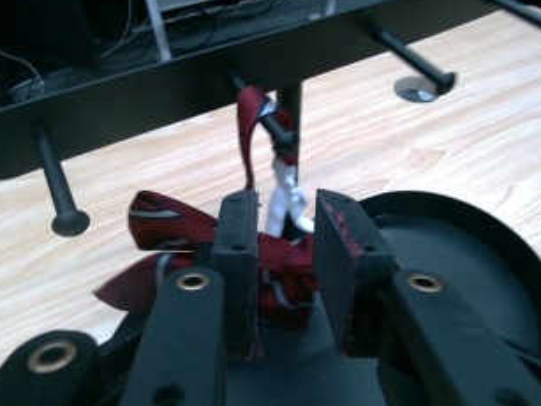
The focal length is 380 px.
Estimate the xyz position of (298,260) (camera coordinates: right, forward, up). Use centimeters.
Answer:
(1.3, 17.9, -2.7)

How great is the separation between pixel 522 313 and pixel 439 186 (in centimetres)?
11.9

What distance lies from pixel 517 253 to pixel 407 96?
211 mm

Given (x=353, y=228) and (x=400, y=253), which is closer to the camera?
(x=353, y=228)

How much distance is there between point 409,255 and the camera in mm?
298

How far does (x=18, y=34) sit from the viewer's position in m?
1.50

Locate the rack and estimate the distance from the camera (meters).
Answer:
(141, 96), 0.124 meters

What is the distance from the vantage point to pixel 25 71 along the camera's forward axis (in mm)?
1601

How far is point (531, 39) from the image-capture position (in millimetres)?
481

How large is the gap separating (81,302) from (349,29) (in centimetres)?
26.2

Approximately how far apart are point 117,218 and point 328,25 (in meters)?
0.26

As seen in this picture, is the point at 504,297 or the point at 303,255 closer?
the point at 303,255

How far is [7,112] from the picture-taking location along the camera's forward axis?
10.5cm

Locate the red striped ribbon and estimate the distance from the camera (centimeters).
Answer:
[166,228], 15.3 centimeters

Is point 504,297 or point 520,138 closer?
point 504,297

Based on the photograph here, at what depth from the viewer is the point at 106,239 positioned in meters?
0.32

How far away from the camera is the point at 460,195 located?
33.7cm

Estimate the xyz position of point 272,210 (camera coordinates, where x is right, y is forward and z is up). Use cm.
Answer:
(0.1, 17.9, -0.4)

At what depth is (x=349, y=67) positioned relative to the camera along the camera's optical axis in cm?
46.0
